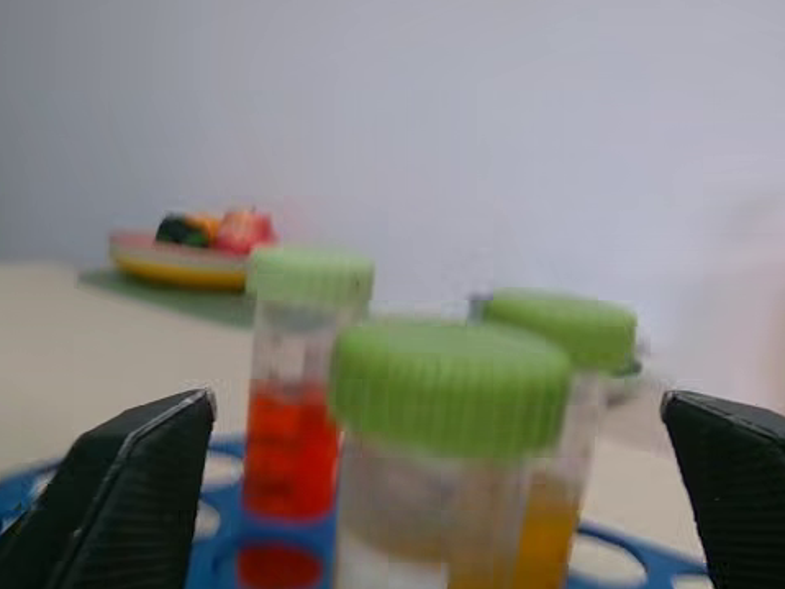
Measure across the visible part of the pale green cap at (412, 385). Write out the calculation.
Real size ≈ 3.1 cm
Edge pixels: (331, 379), (563, 398)
Size in the image = √((563 − 331)² + (398 − 379)²) = 233 px
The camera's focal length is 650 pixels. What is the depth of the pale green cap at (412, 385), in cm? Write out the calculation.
Depth = focal length × real size ÷ size in the image = 650 × 3.1 ÷ 233 = 8.6 cm
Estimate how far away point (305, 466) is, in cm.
18.5
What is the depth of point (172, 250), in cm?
70.3
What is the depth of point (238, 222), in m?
0.77
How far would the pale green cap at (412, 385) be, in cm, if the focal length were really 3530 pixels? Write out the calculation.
Depth = focal length × real size ÷ size in the image = 3530 × 3.1 ÷ 233 = 47.0 cm
